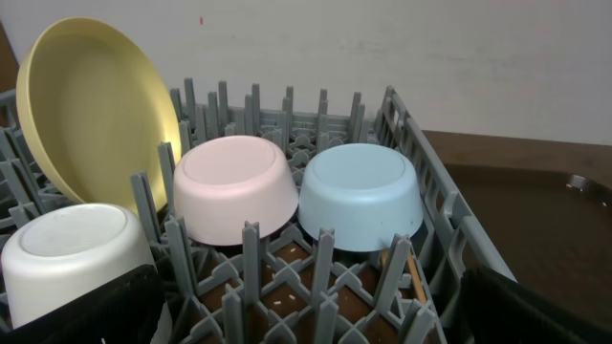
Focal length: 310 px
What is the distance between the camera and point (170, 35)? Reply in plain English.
The distance from the camera to point (170, 35) is 539 millimetres.
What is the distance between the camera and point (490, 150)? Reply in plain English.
The distance from the camera to point (490, 150) is 561 millimetres.
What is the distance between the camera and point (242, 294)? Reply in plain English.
The distance from the camera to point (242, 294) is 243 millimetres.
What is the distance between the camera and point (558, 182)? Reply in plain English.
The distance from the camera to point (558, 182) is 473 millimetres.
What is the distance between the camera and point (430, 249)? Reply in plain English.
The distance from the camera to point (430, 249) is 281 millimetres.
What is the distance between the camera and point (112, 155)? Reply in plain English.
The distance from the camera to point (112, 155) is 295 millimetres.
